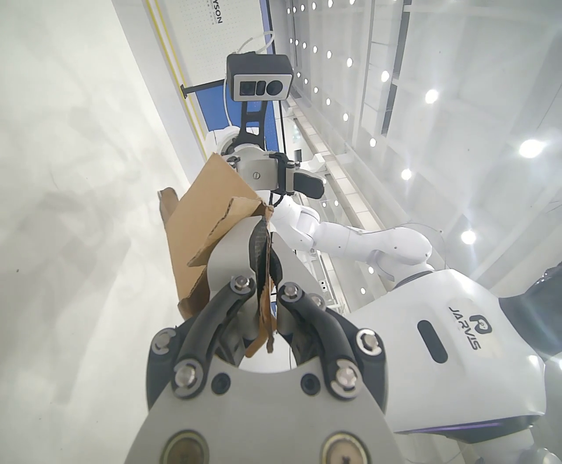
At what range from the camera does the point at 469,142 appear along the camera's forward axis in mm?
3286

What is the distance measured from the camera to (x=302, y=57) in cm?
658.6

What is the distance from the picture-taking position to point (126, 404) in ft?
0.77

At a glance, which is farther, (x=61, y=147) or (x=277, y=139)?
(x=277, y=139)

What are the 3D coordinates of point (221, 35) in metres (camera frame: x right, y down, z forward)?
(-0.485, -2.100, 2.079)

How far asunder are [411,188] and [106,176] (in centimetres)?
567.0

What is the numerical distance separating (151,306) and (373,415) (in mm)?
363

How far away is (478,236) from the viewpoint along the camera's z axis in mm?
3555

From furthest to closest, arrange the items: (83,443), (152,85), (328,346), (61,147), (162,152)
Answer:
(152,85), (162,152), (61,147), (83,443), (328,346)

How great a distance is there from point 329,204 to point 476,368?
262.59 inches

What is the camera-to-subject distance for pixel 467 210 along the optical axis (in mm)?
3639

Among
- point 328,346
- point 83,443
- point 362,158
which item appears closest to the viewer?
point 328,346

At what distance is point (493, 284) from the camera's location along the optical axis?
345.3 centimetres

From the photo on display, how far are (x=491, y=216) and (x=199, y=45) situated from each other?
16.189 ft

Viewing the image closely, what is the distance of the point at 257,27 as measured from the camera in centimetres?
204.8

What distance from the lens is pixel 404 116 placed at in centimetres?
428.4

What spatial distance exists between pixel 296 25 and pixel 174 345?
8.75 meters

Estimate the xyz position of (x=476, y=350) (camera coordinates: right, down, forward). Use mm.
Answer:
(314, 172, 291)

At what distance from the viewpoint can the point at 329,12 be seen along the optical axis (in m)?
5.14

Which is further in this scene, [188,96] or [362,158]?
[362,158]

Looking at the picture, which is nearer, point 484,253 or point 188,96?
point 188,96

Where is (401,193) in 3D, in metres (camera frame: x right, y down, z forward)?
(3.206, -1.023, 4.942)

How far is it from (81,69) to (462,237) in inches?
211.30
